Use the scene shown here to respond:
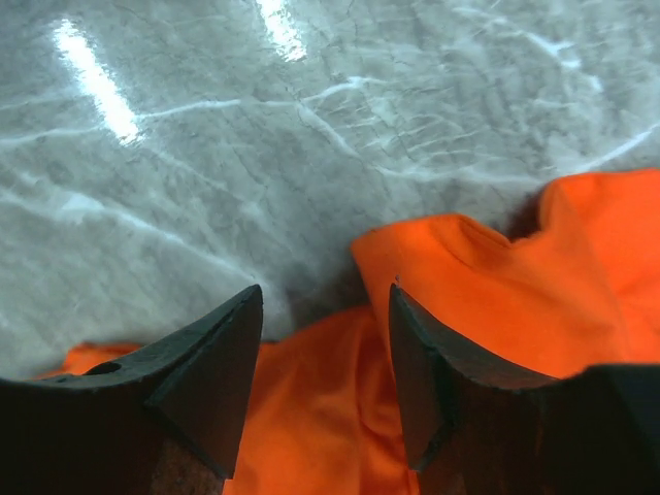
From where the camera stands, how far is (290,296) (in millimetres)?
181

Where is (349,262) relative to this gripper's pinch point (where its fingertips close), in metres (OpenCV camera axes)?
(0.010, -0.011, 0.031)

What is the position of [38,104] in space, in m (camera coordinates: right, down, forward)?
(-0.106, -0.050, 0.142)

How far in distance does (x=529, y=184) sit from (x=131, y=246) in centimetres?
17.2

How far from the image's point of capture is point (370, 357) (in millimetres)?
162

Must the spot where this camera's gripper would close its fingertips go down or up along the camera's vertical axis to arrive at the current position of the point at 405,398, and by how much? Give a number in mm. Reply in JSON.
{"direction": "down", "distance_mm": 22}

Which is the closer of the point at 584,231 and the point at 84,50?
the point at 84,50

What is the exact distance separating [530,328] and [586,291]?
1.05 inches

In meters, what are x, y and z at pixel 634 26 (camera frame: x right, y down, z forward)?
(0.119, -0.088, 0.161)

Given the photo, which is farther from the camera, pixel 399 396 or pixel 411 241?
pixel 411 241

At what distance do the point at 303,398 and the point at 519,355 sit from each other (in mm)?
93

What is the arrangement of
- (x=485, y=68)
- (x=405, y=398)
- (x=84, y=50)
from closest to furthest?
(x=405, y=398)
(x=84, y=50)
(x=485, y=68)

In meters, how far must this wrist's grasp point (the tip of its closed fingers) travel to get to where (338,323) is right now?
0.028

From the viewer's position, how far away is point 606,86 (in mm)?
169

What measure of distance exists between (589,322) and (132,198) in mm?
192

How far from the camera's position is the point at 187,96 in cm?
14.8

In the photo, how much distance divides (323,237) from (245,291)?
47mm

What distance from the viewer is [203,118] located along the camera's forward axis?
0.151 m

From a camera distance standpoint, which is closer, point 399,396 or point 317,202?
point 399,396

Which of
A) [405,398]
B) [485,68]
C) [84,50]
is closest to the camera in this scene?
[405,398]

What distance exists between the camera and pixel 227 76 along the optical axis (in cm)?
14.7

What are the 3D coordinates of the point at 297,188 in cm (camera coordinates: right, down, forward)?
(-1.7, -2.3, 16.5)

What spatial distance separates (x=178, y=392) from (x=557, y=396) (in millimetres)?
62

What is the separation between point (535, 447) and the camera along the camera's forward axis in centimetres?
4.3

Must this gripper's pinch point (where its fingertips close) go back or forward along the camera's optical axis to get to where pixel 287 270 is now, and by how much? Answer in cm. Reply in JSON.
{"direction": "forward", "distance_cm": 2.8}

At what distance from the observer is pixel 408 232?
170mm

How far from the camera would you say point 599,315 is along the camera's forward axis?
0.166 metres
